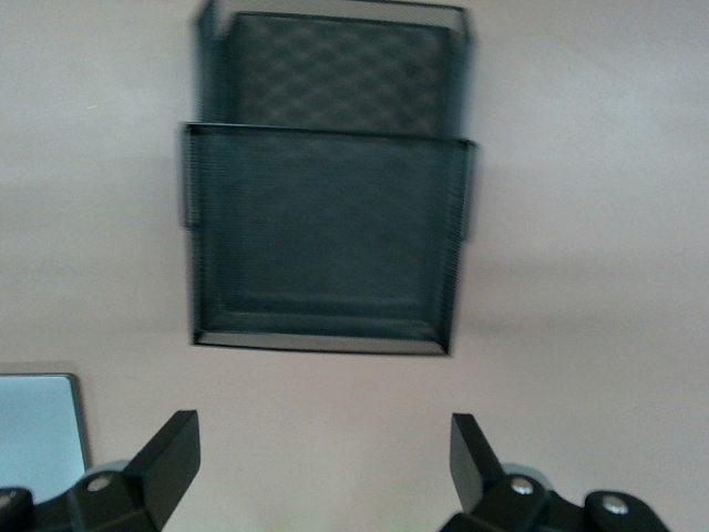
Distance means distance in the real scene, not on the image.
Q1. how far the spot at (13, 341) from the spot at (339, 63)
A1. Best guess: 53.8 centimetres.

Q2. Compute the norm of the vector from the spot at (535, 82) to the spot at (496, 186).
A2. roughly 12.5 centimetres

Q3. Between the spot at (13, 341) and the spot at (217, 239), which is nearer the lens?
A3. The spot at (217, 239), it seems.

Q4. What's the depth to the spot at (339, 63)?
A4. The camera is 48.3 centimetres from the spot at (339, 63).

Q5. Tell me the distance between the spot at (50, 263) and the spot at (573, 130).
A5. 65.7 centimetres or so.

